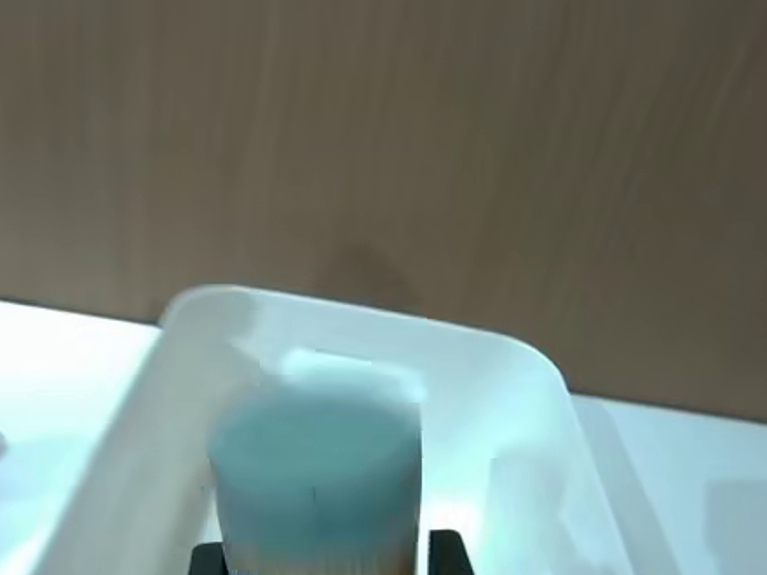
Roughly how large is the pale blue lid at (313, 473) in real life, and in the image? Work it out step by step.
Real span ≈ 3.9 cm
Edges: (215, 473), (419, 473)
Span in the image = 419 - 215 = 204 px
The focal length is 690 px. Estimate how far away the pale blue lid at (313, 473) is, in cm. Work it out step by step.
Depth = focal length * real span / span in the image = 690 * 3.9 / 204 = 13.2 cm
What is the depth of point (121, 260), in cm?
49.5
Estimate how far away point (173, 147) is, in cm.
44.5
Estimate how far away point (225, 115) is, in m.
0.43
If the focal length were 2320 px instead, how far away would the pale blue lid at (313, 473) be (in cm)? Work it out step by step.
Depth = focal length * real span / span in the image = 2320 * 3.9 / 204 = 44.4 cm
